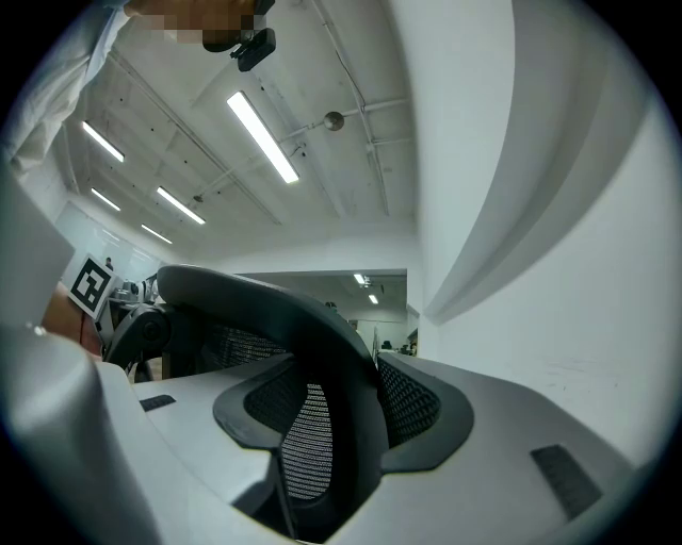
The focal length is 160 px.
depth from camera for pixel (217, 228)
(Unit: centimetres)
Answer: 429.3cm
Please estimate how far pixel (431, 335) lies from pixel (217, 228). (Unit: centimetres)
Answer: 605.7cm
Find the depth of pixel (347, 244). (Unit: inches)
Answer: 107.4in
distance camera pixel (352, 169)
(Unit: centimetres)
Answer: 210.2cm
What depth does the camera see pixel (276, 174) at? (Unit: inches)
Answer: 93.8in
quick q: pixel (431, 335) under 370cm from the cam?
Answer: yep
